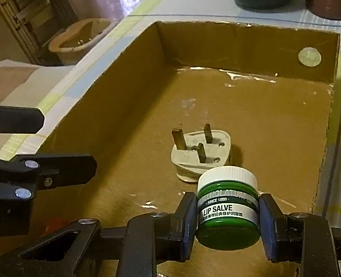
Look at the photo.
1. The plug @ (200, 156) to the cardboard box @ (250, 42), how far? Use cm.
14.8 centimetres
2. Find the depth of the lip salve jar @ (227, 205). Use cm.
12.4 centimetres
3. The plug @ (200, 156) vs the cardboard box @ (250, 42): is the first one nearer the camera? True or false?
true
4. What's the distance to point (73, 248) from the camera position? Use cm.
7.7 centimetres
5. I'm wondering how far point (286, 204) is from the lip salve jar @ (227, 205). Use cm.
12.6 centimetres
